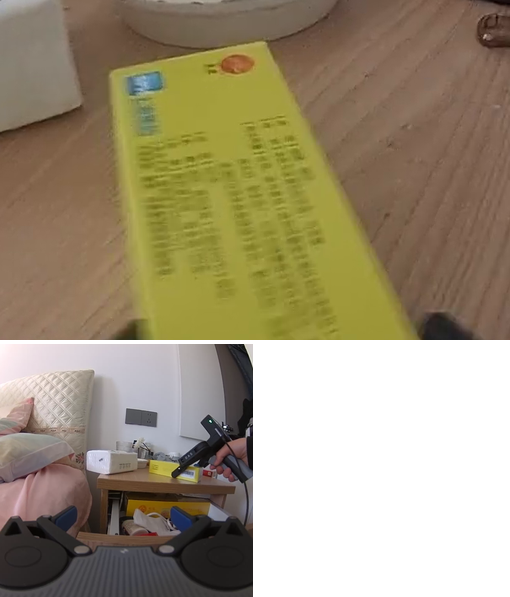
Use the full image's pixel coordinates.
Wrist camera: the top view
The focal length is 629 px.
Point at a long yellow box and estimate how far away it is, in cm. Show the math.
Pixel: (242, 234)
Opposite edges: (140, 325), (379, 264)
Apparent span = √((379 − 140)² + (325 − 264)²) = 247 px
Physical span ≈ 5.1 cm
Depth = focal length × physical span / apparent span = 629 × 5.1 / 247 = 13.0 cm
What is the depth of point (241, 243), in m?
0.138
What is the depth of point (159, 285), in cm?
13.0
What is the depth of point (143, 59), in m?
0.266
